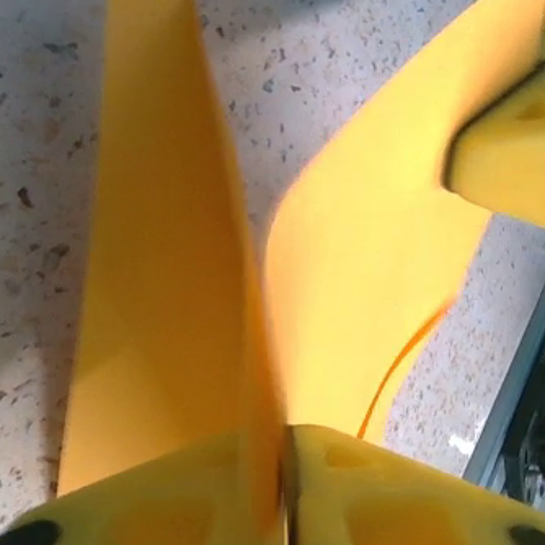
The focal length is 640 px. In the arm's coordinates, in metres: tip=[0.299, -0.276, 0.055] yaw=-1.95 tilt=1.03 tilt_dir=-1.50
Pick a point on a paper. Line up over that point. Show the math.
Paper: pixel (162, 258)
Where the gripper would land: (92, 397)
Gap right in the image ≈ 0.015 m
Gap up in the image ≈ 0.024 m
Image right, in the arm's axes = (cos(yaw), sin(yaw)) = (cos(-1.95), sin(-1.95)) = (-0.370, -0.929)
Image up, in the arm's axes = (-sin(yaw), cos(yaw)) = (0.929, -0.370)
Move = gap right × image right + gap up × image up = 0.015 × (-0.370, -0.929) + 0.024 × (0.929, -0.370) = (0.017, -0.023) m
Goal = tip + move = (0.299, -0.276) + (0.017, -0.023) = (0.316, -0.299) m
Distance to move = √(0.017² + (-0.023)²) = 0.029 m
Lined up before moving (within 0.02 m)? 0.029 ≥ 0.02, so no
